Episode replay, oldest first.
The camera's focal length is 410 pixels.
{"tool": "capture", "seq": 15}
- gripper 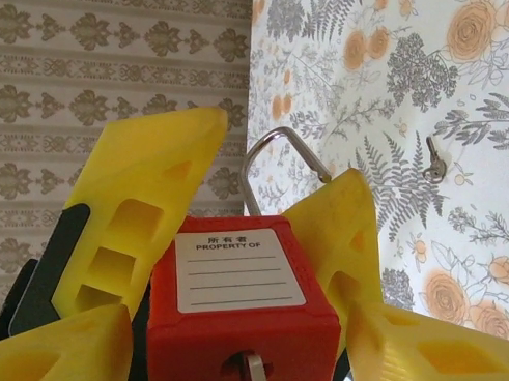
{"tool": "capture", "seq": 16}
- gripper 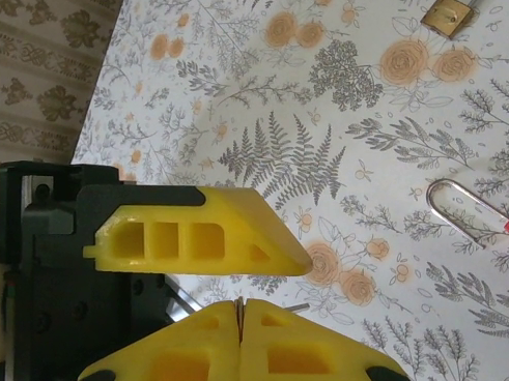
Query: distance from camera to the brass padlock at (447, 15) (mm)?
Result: 321 millimetres
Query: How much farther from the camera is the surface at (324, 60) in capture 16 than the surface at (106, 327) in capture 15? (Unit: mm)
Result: 321 millimetres
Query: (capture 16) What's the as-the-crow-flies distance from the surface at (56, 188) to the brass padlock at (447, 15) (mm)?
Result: 319 millimetres
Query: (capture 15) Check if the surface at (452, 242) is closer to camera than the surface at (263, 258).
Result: no
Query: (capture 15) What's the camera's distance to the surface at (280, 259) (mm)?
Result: 97 millimetres
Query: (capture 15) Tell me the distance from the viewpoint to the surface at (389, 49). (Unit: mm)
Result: 365 millimetres
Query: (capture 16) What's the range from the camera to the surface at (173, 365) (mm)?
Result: 74 millimetres
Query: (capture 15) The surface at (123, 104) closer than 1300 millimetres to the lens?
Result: yes
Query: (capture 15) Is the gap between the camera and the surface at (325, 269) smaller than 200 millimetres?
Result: yes
